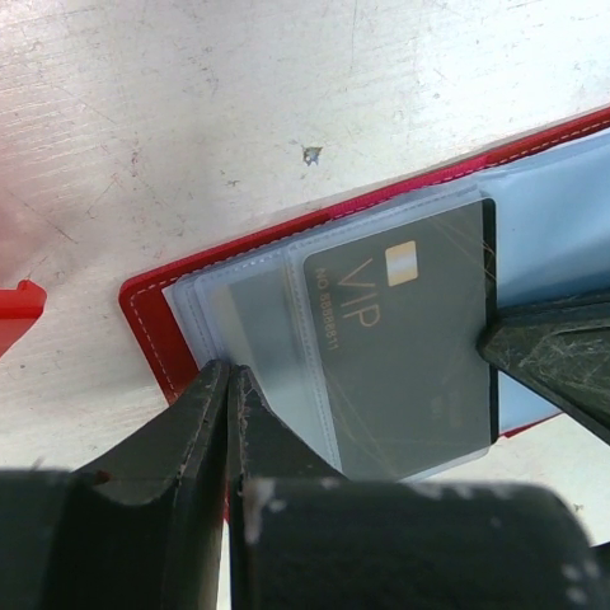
Estimate how far the grey credit card at (404, 350) sits to the left or right of the gripper tips. Reply in plain English.
Answer: That's 2.0 inches to the right.
Tell me which way, left or right, the TCP should go for the red cover at (150, 341). Reply in plain English.
Answer: Left for the red cover at (150, 341).
How far ahead of the fingertips, along the gripper's axis, is the red cover at (150, 341)? Reply in plain English.
Answer: 0.3 inches from the fingertips.
How far forward is the grey credit card at (404, 350), measured from the fingertips along where the gripper points? Reply in plain English.
Answer: It's 0.5 inches.
